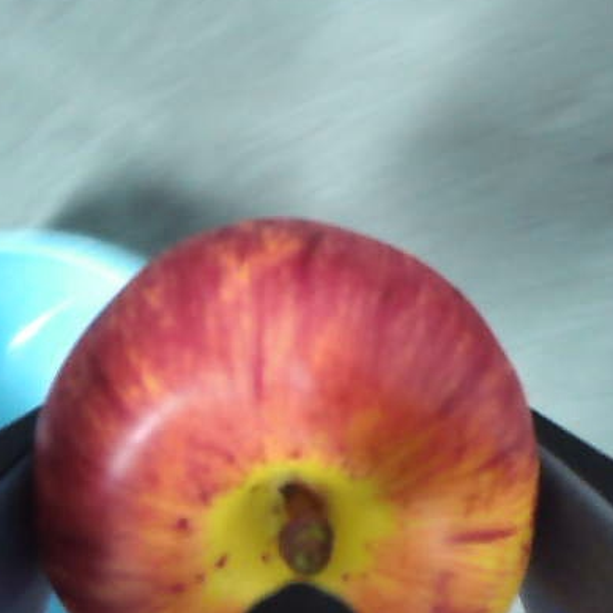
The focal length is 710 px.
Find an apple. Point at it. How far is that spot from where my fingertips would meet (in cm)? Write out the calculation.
Where the fingertips would meet: at (289, 401), depth ≈ 13.4 cm
Apple: at (289, 408), depth ≈ 8.0 cm
Forward = object depth - fingertip depth = 8.0 - 13.4 = -5.4 cm
Right of the fingertips ≈ 0.0 cm
Down from the fingertips ≈ -1.0 cm
Distance = sqrt(forward^2 + right^2 + down^2) = sqrt((-5.4)^2 + 0.0^2 + (-1.0)^2) = 5.5 cm
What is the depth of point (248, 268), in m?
0.086
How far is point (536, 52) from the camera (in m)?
0.222
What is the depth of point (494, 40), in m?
0.223
